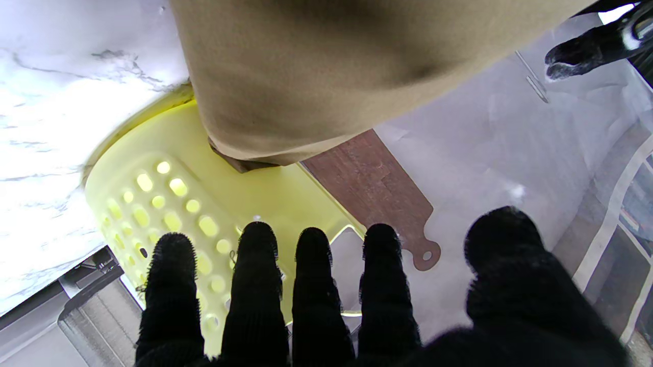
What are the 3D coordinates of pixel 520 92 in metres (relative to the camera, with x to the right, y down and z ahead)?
(0.498, -0.235, 0.683)

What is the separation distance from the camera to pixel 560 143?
68.0 centimetres

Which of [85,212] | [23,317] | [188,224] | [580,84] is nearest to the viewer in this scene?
[188,224]

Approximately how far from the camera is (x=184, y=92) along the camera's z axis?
8.29 inches

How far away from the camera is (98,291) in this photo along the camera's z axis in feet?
1.284

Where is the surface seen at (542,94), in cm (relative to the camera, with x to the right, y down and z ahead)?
(56.6, -23.6, 69.8)

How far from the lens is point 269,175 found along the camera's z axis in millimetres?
213

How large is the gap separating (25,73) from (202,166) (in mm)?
99

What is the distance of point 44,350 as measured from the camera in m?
0.358

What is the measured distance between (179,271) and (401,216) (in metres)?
0.482

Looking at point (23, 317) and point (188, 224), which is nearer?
point (188, 224)

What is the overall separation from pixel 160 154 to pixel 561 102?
91.8 cm

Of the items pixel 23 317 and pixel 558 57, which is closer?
pixel 558 57

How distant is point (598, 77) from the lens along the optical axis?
757 millimetres

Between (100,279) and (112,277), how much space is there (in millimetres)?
16

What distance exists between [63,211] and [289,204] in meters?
0.199

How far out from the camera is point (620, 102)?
77.9cm

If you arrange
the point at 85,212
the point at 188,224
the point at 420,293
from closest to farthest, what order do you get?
the point at 188,224 → the point at 85,212 → the point at 420,293

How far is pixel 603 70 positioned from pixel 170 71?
109.8 centimetres

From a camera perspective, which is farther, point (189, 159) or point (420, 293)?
point (420, 293)

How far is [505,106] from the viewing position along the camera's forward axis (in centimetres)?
66.3

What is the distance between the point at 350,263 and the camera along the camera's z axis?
48.0cm

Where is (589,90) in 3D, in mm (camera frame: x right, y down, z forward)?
(734, -261, 741)
